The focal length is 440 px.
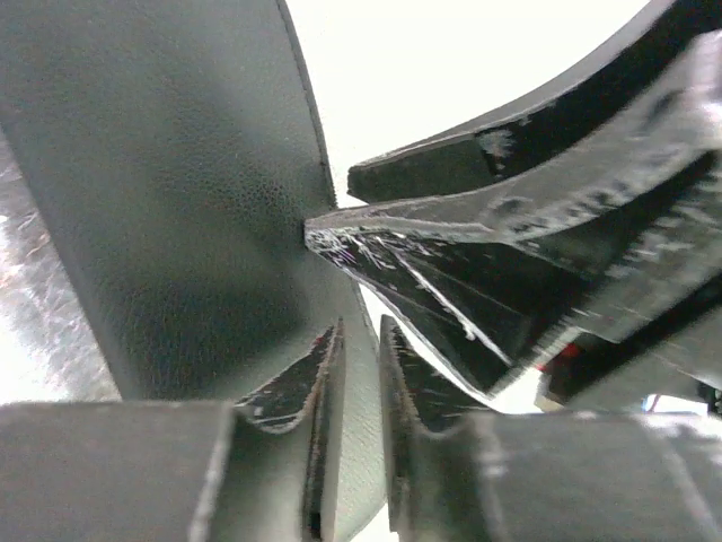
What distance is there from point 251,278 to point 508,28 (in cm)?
24.0

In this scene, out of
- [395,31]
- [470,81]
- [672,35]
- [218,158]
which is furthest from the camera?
[470,81]

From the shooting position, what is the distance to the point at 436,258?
12.2 cm

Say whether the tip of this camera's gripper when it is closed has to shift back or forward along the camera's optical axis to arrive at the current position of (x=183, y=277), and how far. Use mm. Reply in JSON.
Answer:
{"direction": "back", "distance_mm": 20}

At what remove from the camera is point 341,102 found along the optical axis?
0.634 ft

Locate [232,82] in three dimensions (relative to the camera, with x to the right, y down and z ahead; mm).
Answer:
(-42, -60, 138)

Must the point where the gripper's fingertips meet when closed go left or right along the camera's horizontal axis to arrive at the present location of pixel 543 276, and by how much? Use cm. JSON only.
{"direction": "right", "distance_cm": 4.4}

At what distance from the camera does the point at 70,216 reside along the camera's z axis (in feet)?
0.372

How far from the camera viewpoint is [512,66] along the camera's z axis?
0.281 metres

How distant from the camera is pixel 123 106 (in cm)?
12.0

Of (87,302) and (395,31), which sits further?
(395,31)

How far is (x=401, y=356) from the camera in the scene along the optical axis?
114 mm

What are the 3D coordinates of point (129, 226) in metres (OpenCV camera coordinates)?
(-0.065, -0.013, 0.120)

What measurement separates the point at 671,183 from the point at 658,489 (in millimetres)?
52

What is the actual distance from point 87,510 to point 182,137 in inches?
4.68

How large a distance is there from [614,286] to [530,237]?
1.7 centimetres

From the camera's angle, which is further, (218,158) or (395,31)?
(395,31)

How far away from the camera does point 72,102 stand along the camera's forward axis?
0.371ft

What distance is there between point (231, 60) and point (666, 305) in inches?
5.30

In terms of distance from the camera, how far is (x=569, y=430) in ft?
0.110

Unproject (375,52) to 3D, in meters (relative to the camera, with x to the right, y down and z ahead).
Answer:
(0.003, -0.102, 0.204)

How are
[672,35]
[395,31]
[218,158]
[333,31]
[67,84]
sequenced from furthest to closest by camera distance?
[395,31] → [333,31] → [218,158] → [67,84] → [672,35]

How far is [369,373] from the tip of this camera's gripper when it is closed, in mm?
37

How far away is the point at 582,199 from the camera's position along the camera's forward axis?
0.072m

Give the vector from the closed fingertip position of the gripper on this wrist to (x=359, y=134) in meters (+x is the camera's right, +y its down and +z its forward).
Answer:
(-0.002, -0.081, 0.051)

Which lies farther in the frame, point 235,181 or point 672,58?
point 235,181

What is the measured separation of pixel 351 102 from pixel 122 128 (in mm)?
104
